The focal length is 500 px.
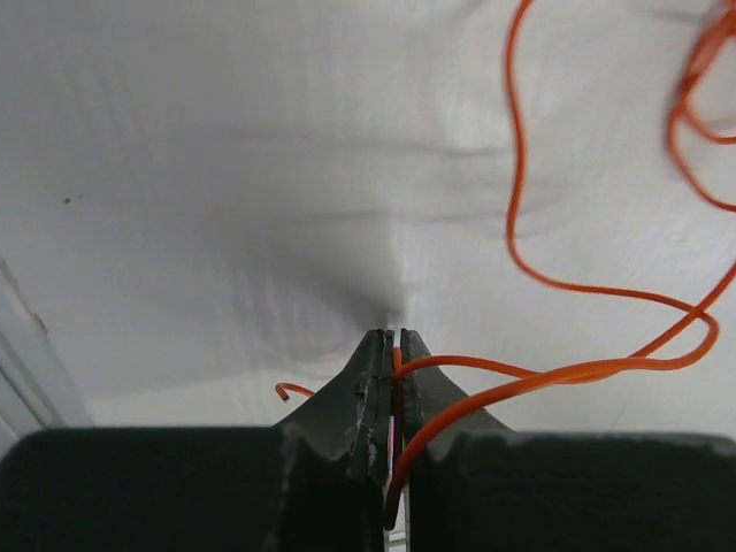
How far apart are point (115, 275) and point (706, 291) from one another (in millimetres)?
186

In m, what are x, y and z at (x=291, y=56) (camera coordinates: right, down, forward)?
(-0.014, -0.041, 0.094)

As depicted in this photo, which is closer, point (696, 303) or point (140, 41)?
point (140, 41)

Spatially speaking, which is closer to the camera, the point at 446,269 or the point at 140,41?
the point at 140,41

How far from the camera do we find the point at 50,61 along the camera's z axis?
0.089 metres

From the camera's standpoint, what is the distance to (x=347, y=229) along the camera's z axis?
0.124 m

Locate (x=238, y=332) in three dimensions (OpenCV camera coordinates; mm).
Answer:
(-36, 16, 142)

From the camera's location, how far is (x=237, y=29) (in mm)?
90

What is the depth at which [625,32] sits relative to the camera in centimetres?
10.0

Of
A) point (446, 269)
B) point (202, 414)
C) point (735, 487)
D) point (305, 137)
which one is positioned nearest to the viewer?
point (735, 487)

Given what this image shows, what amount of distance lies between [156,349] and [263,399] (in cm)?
4.0

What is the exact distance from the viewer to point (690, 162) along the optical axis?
127 millimetres

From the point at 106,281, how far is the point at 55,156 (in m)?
0.033

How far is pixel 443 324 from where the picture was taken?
0.509 ft

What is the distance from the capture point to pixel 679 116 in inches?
4.60

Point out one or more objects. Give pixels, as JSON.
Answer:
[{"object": "hair-thin orange wire", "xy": [588, 370]}]

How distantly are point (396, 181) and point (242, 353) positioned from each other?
7.0 cm

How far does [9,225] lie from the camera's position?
0.109 metres
